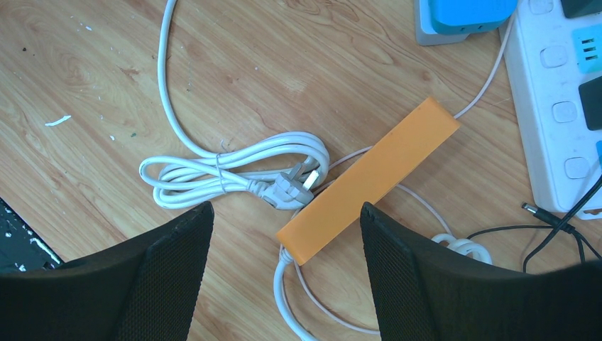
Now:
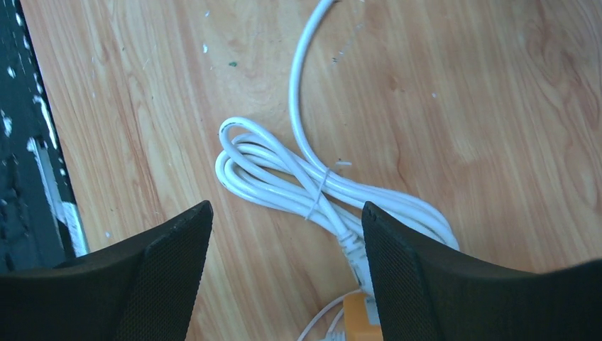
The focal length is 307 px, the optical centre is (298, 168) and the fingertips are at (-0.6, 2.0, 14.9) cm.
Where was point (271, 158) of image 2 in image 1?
[186, 172]
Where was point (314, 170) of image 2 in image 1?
[209, 159]
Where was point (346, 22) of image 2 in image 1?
[180, 65]
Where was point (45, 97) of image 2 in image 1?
[36, 235]
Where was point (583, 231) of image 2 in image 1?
[396, 80]
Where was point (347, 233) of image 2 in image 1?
[249, 181]
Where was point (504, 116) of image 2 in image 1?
[304, 50]
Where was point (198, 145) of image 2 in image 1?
[143, 198]
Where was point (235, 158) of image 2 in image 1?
[164, 187]
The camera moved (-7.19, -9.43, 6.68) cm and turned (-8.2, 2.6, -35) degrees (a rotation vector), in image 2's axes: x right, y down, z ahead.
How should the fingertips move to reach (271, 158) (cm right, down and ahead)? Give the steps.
Same point in image 1: (186, 172)
Lens distortion: small
With the camera's turn undone = (186, 172) rotated by (8.2, -2.6, 35) degrees = (200, 58)
Disparity in y = 58 − 158 = -100 px
Pixels from centre = 58 − 168 = -110 px
Depth = (focal length × move down − pixels from centre × move ahead) / disparity = (307 × (-9.43) − (-110) × 6.68) / (-100) = (-2895.01 − (-734.8)) / (-100) = -2160.21 / (-100) = 21.6 cm
Right of the camera = (x − centre x) × depth / focal length = (271 − 298) × 21.6 / 307 = -1.9 cm
Down from the camera = (y − centre y) × depth / focal length = (158 − 168) × 21.6 / 307 = -0.7 cm
From the fingertips = (right, down, depth) − fingertips = (-1.9, -0.7, 21.6) − (-0.6, 2.0, 14.9) = (-1.3, -2.7, 6.7) cm
Between the fingers? no
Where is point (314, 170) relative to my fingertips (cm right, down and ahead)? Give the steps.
Same point in image 1: (209, 159)
Lens distortion: small
With the camera's turn undone = (209, 159) rotated by (8.2, -2.6, 35) degrees = (228, 61)
Disparity in y = 61 − 170 = -109 px
Pixels from centre = 61 − 168 = -107 px
Depth = (focal length × move down − pixels from centre × move ahead) / disparity = (307 × (-9.43) − (-107) × 6.68) / (-109) = (-2895.01 − (-714.76)) / (-109) = -2180.25 / (-109) = 20.0 cm
Right of the camera = (x − centre x) × depth / focal length = (314 − 298) × 20.0 / 307 = 1.0 cm
Down from the camera = (y − centre y) × depth / focal length = (170 − 168) × 20.0 / 307 = 0.1 cm
From the fingertips = (right, down, depth) − fingertips = (1.0, 0.1, 20.0) − (-0.6, 2.0, 14.9) = (1.6, -1.9, 5.1) cm
Between the fingers? no
